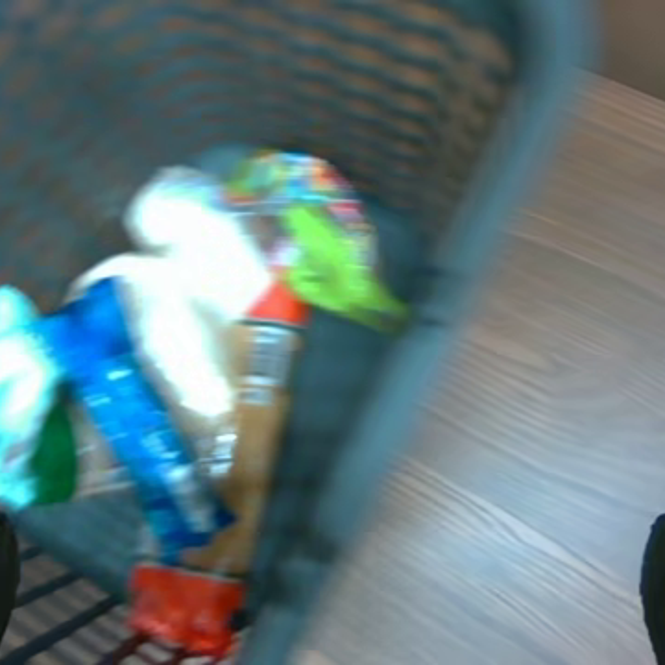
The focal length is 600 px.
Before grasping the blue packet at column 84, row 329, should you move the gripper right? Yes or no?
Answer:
No.
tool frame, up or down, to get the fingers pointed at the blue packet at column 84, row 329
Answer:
Down.
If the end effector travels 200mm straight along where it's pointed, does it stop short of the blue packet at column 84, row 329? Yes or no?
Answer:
Yes.
